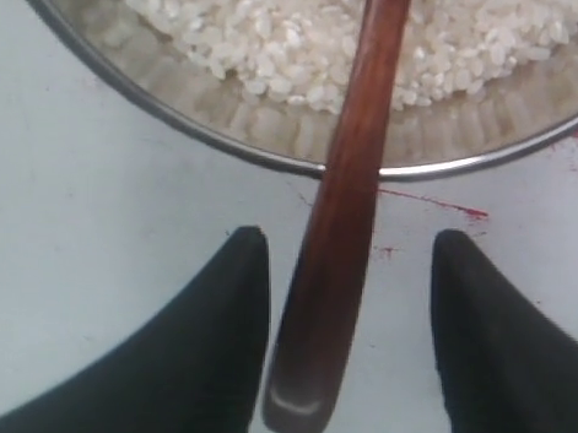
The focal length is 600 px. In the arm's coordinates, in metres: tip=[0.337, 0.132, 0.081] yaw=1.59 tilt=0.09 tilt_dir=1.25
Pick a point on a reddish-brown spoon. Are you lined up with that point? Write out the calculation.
Reddish-brown spoon: at (323, 302)
Going straight down, the gripper lands at: (348, 299)
Offset right in the image ~ -0.005 m
Offset up in the image ~ 0.005 m
Image right, in the arm's axes = (cos(yaw), sin(yaw)) = (cos(1.59), sin(1.59)) = (-0.019, 1.000)
Image up, in the arm's axes = (-sin(yaw), cos(yaw)) = (-1.000, -0.019)
Move = offset right * image right + offset up * image up = -0.005 * (-0.019, 1.000) + 0.005 * (-1.000, -0.019) = (-0.005, -0.005) m
New position = tip + move = (0.337, 0.132) + (-0.005, -0.005) = (0.332, 0.127) m
Length of the move = sqrt((-0.005)**2 + (-0.005)**2) = 0.007 m
Lined up (within 0.02 m)? 0.007 < 0.02, so yes
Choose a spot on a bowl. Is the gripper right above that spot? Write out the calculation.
Bowl: at (195, 96)
Going straight down, the gripper lands at: (348, 299)
Offset right in the image ~ -0.031 m
Offset up in the image ~ 0.034 m
Image right, in the arm's axes = (cos(yaw), sin(yaw)) = (cos(1.59), sin(1.59)) = (-0.019, 1.000)
Image up, in the arm's axes = (-sin(yaw), cos(yaw)) = (-1.000, -0.019)
Move = offset right * image right + offset up * image up = -0.031 * (-0.019, 1.000) + 0.034 * (-1.000, -0.019) = (-0.033, -0.032) m
New position = tip + move = (0.337, 0.132) + (-0.033, -0.032) = (0.304, 0.100) m
Length of the move = sqrt((-0.033)**2 + (-0.032)**2) = 0.046 m
Lined up (within 0.02 m)? 0.046 >= 0.02, so no
